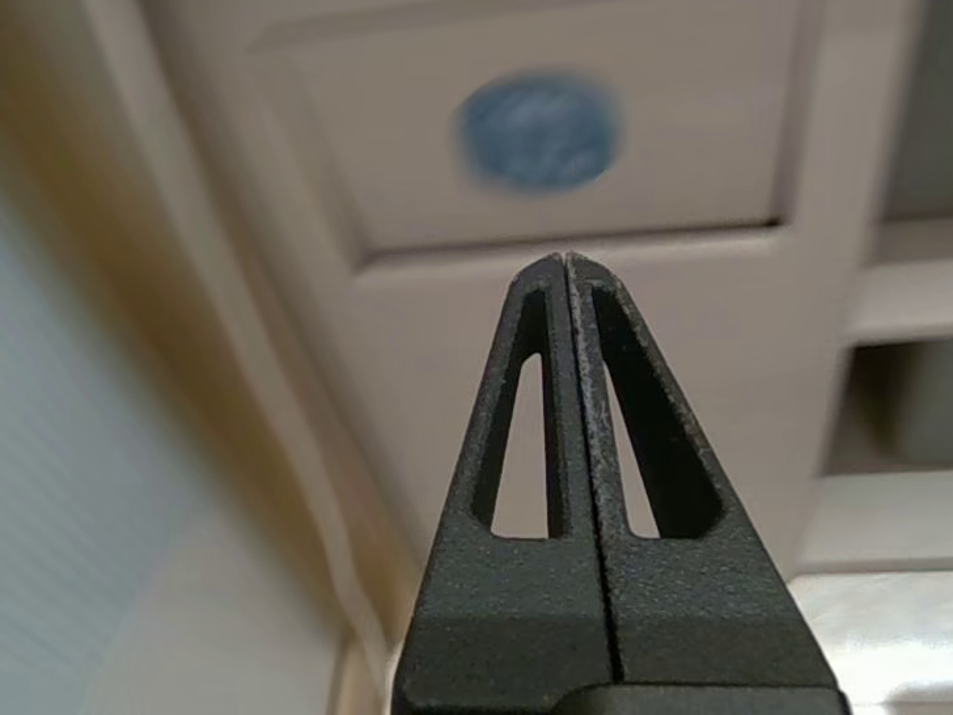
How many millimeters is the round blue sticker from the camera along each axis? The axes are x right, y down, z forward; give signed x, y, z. [29, -119, 522]
